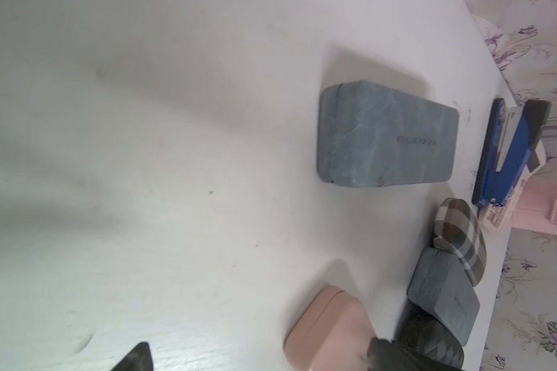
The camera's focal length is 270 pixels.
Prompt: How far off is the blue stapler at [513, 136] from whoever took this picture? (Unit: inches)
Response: ~15.3 in.

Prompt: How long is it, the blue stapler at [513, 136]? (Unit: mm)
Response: ~139 mm.

